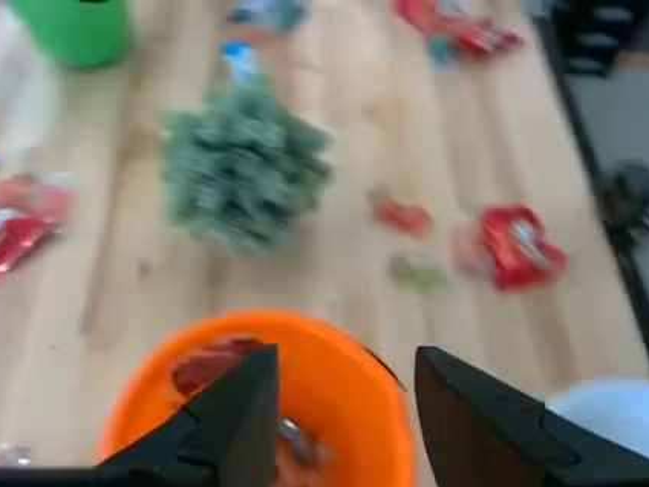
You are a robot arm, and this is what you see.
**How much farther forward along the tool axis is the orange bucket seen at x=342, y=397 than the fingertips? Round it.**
0.18 meters

